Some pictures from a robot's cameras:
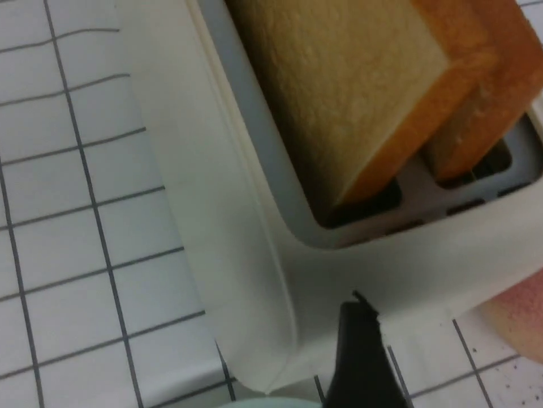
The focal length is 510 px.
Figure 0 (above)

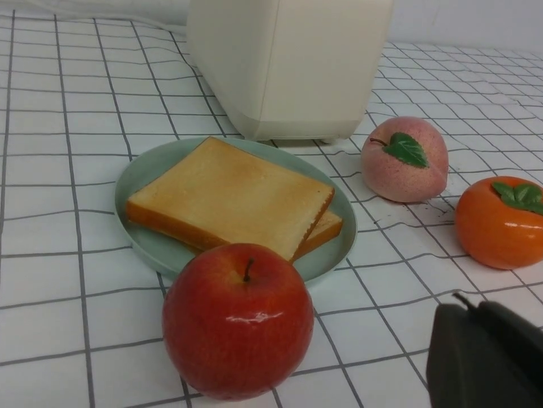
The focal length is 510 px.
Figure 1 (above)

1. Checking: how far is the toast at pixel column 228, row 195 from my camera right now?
37.3 centimeters
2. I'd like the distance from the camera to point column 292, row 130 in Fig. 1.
48.6 centimeters
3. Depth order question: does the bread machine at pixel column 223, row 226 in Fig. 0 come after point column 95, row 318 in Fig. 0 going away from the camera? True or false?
False
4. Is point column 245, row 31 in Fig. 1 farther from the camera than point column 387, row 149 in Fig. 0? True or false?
True
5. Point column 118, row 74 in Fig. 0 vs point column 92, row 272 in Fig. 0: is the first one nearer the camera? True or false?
False
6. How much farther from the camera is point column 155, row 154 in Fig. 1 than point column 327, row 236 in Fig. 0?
28.5 centimeters
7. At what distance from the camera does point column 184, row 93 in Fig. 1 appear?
57.5 centimeters
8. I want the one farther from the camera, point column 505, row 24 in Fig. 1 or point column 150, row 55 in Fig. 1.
Point column 505, row 24 in Fig. 1
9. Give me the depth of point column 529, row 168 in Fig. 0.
16.3 centimeters
